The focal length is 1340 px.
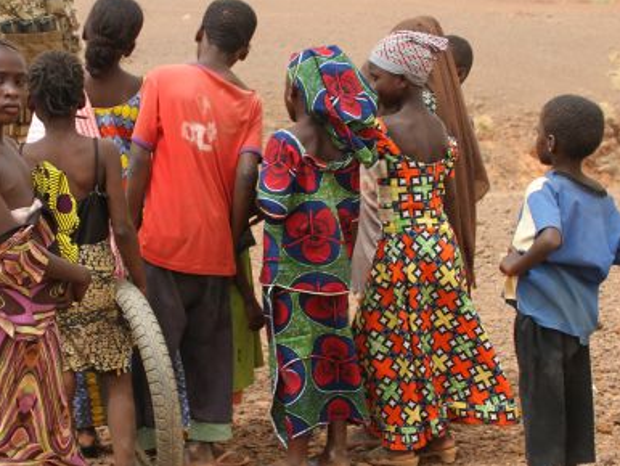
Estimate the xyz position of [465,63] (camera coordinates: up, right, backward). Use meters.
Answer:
(0.83, 0.76, -6.52)

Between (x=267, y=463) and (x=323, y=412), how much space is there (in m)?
0.50

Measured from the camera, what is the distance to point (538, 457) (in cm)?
501

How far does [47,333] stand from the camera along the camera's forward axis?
461 cm

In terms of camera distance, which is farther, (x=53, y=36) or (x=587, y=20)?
(x=587, y=20)

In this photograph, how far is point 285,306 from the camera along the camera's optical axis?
558 centimetres

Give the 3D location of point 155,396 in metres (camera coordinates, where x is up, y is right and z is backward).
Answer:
(-0.60, -0.57, -4.91)

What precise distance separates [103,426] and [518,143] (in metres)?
10.3

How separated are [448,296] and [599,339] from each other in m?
2.35

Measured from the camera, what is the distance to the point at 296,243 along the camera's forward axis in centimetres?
550

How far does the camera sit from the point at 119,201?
499 cm

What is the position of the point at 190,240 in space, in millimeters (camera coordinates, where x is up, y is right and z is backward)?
(-29, -491, -5481)

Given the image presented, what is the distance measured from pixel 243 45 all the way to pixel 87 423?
5.85 ft

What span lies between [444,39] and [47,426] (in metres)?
2.34

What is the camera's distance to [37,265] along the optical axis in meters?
4.48

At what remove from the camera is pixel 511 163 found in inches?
603

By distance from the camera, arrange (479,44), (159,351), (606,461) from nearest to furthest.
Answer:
1. (159,351)
2. (606,461)
3. (479,44)

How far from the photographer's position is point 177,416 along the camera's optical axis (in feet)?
16.3

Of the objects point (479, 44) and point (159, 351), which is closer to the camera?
point (159, 351)

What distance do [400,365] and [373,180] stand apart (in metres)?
0.81

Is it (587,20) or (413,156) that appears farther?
(587,20)

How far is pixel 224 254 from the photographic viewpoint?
5.55 metres

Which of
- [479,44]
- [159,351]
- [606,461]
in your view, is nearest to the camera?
[159,351]
